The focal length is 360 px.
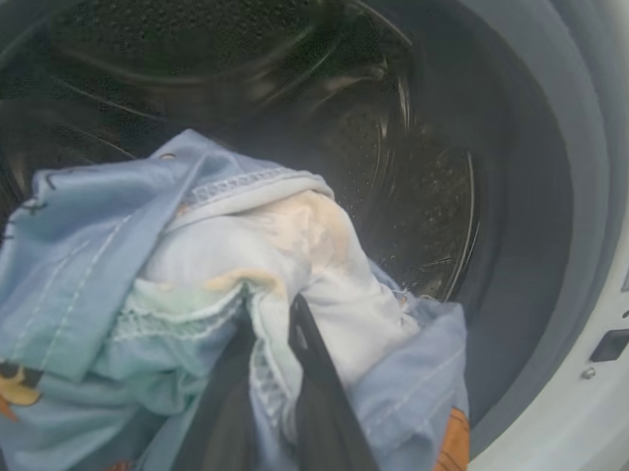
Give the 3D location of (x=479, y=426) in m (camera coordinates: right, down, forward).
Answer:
(0.095, 0.111, 0.216)

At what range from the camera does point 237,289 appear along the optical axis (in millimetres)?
78

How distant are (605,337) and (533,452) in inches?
3.96

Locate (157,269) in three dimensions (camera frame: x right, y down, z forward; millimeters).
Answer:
(-36, 8, 80)

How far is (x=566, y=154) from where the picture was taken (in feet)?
0.450

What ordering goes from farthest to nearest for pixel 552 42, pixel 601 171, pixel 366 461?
1. pixel 601 171
2. pixel 552 42
3. pixel 366 461

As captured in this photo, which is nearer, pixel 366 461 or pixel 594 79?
pixel 366 461

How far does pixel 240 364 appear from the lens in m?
0.071

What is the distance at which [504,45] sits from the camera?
0.111 meters

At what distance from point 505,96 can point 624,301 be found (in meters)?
0.138

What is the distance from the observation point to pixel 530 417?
0.230m

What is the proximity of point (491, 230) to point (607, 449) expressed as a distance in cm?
18.1

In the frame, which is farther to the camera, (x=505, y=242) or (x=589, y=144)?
(x=505, y=242)

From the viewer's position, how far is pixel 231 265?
0.080 metres

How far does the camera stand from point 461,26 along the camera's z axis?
0.369 ft

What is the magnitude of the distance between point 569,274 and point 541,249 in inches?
0.62

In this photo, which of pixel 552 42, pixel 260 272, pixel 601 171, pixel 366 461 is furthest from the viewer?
pixel 601 171

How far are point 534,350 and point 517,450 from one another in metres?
0.100

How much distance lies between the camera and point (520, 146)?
0.155 metres

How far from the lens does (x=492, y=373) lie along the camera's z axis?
21.3 centimetres

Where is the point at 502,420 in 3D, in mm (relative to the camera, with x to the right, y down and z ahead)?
(107, 106, 214)

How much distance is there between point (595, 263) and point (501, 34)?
117 mm

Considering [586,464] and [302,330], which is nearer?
[302,330]
